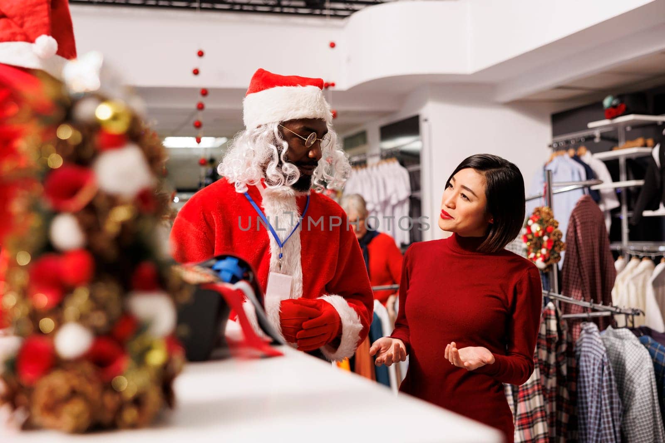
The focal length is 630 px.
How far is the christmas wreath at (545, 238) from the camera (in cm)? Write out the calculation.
Edge pixels: (535, 207), (550, 265)
Real size ~ 27.2 cm
Size in pixels = sqrt((550 - 535)**2 + (265 - 207)**2) = 60 px
Depth = focal length * real size / size in pixels = 630 * 27.2 / 60 = 285.6 cm
